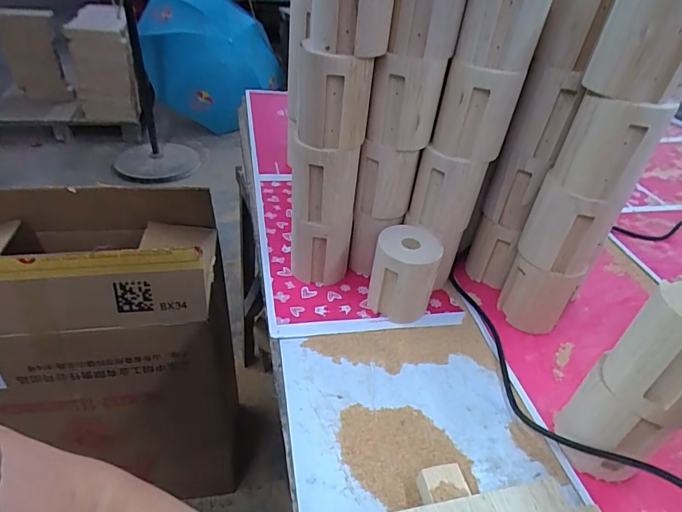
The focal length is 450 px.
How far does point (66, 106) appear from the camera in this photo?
2386mm

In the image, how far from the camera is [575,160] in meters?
0.470

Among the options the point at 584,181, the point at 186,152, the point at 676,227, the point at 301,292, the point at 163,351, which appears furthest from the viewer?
the point at 186,152

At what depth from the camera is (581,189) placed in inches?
18.88

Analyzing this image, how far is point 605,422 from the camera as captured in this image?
1.322 feet

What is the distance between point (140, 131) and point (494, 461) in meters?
2.434

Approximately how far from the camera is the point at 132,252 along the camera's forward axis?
0.636 m

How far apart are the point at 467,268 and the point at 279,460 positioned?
2.339 ft

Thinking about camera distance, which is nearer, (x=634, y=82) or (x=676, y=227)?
(x=634, y=82)

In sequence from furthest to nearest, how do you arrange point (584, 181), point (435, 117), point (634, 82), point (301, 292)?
point (301, 292)
point (435, 117)
point (584, 181)
point (634, 82)

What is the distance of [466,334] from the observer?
568mm

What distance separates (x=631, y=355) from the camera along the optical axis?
1.233 feet

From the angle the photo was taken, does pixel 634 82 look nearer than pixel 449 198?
Yes

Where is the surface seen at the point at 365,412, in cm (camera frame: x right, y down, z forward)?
(2.6, 16.3, 46.6)

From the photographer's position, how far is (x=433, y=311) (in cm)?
60.4

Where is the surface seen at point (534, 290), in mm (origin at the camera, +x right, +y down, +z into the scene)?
(237, 42, 549)

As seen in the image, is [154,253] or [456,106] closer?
[456,106]

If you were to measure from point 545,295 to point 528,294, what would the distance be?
0.019 meters

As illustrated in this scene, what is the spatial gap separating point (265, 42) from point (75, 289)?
7.546 feet

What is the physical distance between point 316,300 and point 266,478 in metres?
0.670

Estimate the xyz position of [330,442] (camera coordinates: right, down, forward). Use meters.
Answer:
(-0.010, 0.181, 0.435)

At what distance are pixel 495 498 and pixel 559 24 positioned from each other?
0.471 metres

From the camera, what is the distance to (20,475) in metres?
0.220
